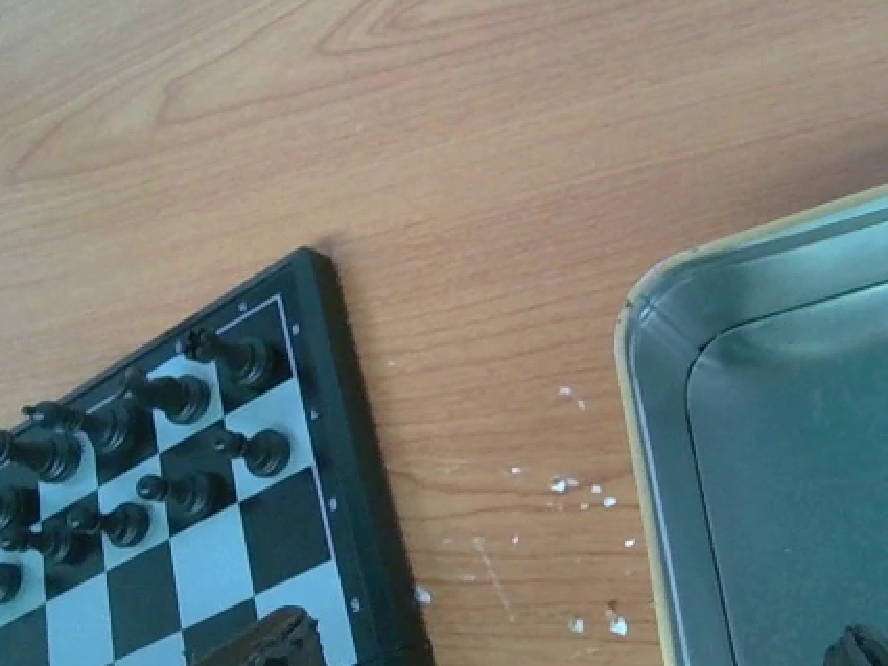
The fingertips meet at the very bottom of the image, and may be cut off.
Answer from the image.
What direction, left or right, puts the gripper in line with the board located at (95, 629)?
left
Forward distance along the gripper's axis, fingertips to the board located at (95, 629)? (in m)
0.134
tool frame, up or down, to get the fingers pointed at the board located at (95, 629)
down
